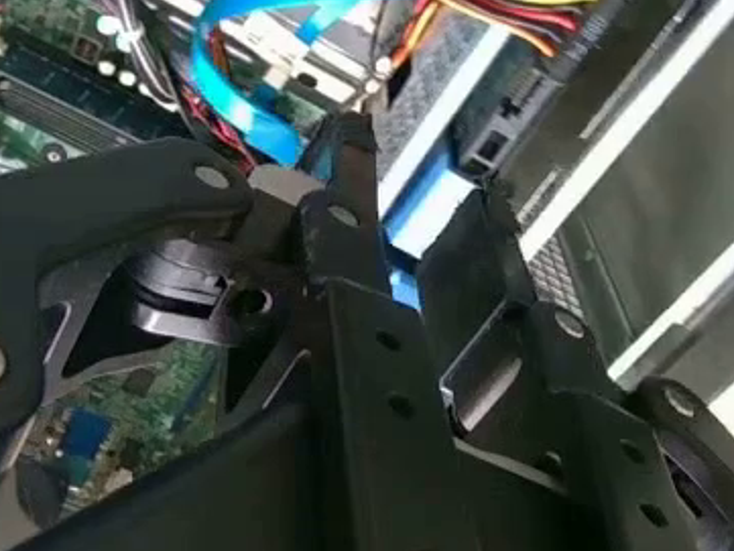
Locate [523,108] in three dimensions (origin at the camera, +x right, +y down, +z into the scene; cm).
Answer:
(3.8, -4.1, 19.7)

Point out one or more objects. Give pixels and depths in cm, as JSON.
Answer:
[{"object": "disk", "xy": [527, 82], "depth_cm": 19.3}]

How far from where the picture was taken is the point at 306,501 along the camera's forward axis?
74 mm

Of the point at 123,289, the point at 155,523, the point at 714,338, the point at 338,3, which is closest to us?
the point at 155,523

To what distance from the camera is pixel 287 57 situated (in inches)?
11.31

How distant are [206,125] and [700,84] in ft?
0.585

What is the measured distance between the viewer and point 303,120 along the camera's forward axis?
1.124ft

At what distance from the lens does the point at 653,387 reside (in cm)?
12.1

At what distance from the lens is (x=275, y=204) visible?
0.383ft

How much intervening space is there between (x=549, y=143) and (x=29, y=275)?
0.151m

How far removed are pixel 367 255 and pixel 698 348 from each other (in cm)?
13.4

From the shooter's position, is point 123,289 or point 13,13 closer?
point 123,289

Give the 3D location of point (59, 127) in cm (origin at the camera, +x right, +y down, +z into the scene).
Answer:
(-12.6, -6.1, 32.7)

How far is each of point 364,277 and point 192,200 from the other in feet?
0.080

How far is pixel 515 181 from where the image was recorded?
20.8 cm

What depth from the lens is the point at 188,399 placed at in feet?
1.437

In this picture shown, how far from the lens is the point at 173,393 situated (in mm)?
437

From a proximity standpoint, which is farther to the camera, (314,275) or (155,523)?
(314,275)
